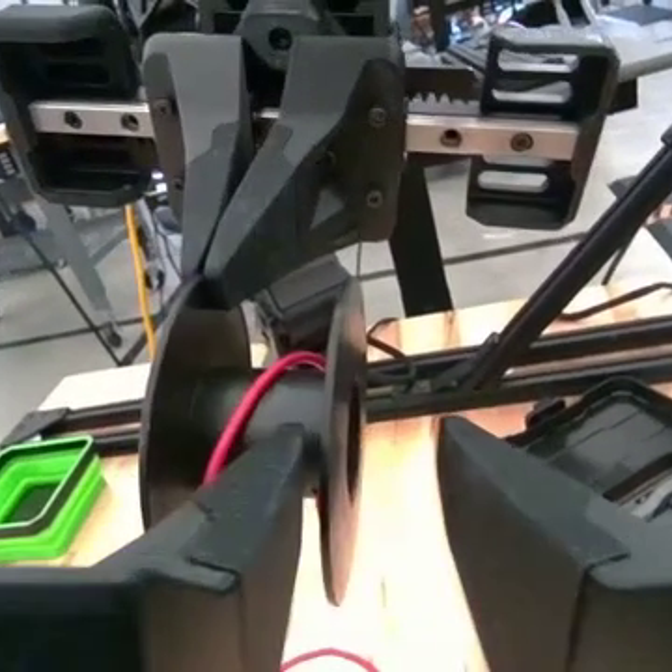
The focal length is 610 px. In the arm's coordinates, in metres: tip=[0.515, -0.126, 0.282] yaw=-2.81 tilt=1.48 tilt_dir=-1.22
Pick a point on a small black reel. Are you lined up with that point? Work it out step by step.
Small black reel: at (202, 374)
Going straight down, the gripper lands: below the picture
Gap right in the picture ≈ -0.032 m
Gap up in the picture ≈ 0.017 m
Picture right, in the arm's axes = (cos(yaw), sin(yaw)) = (cos(-2.81), sin(-2.81)) = (-0.946, -0.326)
Picture up, in the arm's axes = (-sin(yaw), cos(yaw)) = (0.326, -0.946)
Move = gap right × picture right + gap up × picture up = -0.032 × (-0.946, -0.326) + 0.017 × (0.326, -0.946) = (0.036, -0.006) m
Target = tip + move = (0.515, -0.126) + (0.036, -0.006) = (0.551, -0.132) m
Distance to move = √(0.036² + (-0.006)²) = 0.036 m
Lined up (within 0.02 m)? 0.036 ≥ 0.02, so no
